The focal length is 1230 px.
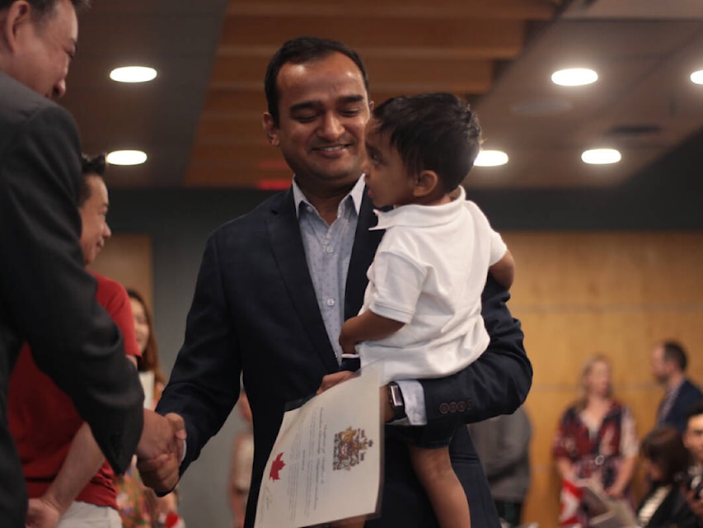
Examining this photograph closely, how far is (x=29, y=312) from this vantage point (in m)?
1.52

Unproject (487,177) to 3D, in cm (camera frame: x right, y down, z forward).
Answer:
(97, -61, 880)

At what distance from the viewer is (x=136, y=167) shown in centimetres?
807

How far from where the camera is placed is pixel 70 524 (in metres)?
2.79

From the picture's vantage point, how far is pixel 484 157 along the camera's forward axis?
317 inches

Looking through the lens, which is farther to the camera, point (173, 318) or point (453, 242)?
point (173, 318)

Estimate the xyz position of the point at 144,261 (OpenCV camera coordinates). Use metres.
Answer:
(-1.49, -0.02, 8.84)

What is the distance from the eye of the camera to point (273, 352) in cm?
209

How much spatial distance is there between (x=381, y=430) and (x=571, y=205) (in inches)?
312

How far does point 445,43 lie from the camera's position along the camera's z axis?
5.72 meters

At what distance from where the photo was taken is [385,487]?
6.67 ft

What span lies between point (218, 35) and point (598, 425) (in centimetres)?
461

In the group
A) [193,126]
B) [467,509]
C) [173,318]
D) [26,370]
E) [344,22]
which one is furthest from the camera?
[173,318]

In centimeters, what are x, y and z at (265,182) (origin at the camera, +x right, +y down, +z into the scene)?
(-62, -59, 892)

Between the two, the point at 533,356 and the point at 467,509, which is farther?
the point at 533,356

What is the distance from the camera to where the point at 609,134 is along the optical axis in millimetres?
7588

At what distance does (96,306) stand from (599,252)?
26.6ft

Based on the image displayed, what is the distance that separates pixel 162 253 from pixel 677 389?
3725 mm

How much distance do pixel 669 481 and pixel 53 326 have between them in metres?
5.10

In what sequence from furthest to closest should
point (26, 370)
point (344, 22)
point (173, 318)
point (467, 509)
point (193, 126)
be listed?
point (173, 318) > point (193, 126) > point (344, 22) > point (26, 370) > point (467, 509)

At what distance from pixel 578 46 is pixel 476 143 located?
3.79m

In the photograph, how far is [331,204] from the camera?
2.26 m
